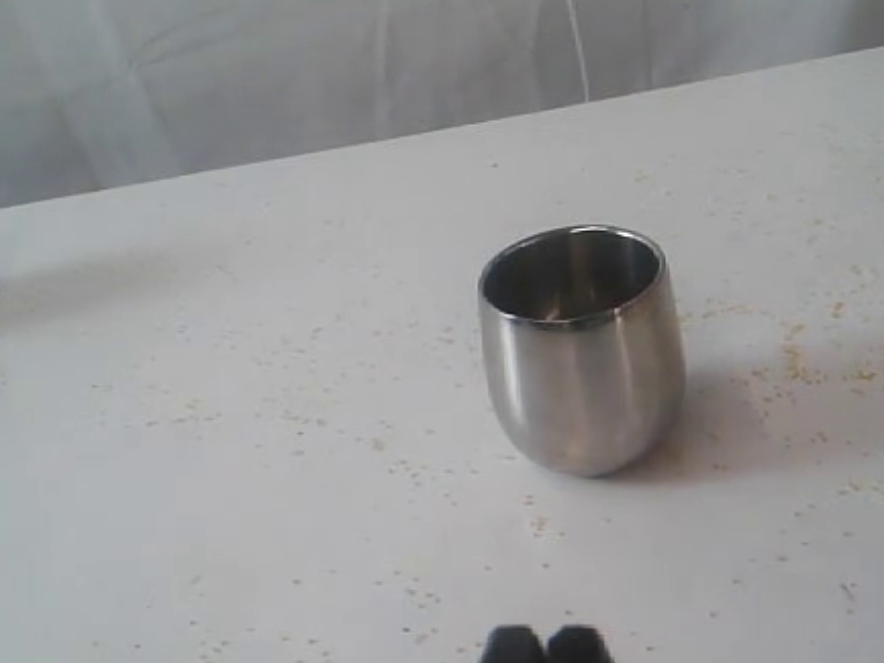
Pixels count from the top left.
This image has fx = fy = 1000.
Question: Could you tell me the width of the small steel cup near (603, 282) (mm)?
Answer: Probably around 68 millimetres.

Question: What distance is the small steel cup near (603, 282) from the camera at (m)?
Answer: Maybe 0.384 metres.

